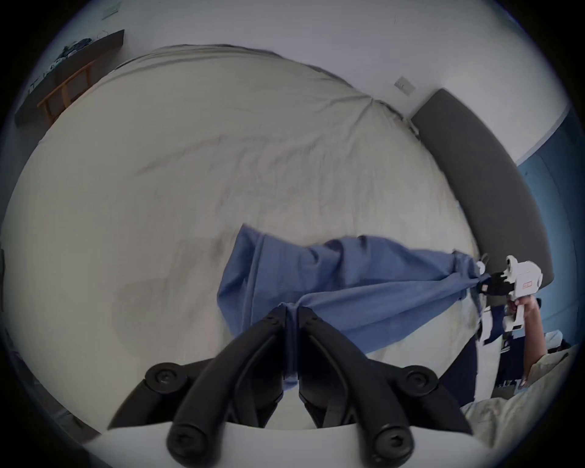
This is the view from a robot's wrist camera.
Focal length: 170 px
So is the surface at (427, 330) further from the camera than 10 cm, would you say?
yes
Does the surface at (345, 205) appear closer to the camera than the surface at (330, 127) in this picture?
yes
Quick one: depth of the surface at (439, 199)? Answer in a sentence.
That's 52.7 cm.
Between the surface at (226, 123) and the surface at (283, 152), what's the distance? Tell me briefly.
12.3 cm
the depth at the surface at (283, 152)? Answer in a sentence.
I'd estimate 27.6 cm.
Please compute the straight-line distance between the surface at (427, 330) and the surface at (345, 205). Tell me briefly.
Close to 30.4 cm.
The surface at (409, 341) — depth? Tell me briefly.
21.9 cm from the camera.
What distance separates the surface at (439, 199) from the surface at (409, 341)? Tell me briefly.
About 59.6 cm, straight-line.
